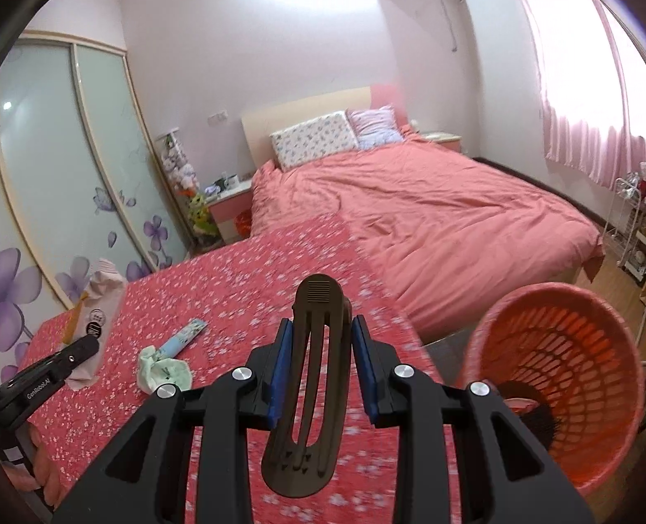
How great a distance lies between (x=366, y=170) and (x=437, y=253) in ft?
3.075

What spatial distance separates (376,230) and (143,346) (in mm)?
757

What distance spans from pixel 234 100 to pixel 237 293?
201.8 cm

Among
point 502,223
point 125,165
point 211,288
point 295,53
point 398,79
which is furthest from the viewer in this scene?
point 398,79

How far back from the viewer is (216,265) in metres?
0.432

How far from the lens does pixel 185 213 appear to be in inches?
79.94

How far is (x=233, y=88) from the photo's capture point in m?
1.635

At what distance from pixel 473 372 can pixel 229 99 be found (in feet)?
7.430

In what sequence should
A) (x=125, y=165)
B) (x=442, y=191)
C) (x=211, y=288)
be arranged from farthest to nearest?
(x=125, y=165), (x=442, y=191), (x=211, y=288)

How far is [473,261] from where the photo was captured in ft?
1.989

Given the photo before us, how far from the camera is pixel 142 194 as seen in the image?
4.909 feet

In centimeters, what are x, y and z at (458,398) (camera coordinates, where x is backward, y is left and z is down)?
(-6.2, -4.2, 4.2)

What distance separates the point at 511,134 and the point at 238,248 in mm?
2704

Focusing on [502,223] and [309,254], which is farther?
[502,223]

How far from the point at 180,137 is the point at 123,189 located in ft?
2.541

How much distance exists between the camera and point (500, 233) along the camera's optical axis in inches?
26.29

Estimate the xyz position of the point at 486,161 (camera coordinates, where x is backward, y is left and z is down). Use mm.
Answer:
(-2277, -1838, -1139)

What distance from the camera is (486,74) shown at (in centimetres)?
164.2

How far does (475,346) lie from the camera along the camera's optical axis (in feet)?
0.666

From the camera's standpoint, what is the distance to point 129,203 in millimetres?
1299

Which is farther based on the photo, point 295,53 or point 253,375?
point 295,53

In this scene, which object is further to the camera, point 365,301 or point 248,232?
point 248,232

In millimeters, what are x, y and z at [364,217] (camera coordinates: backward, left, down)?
(-947, -156, -169)
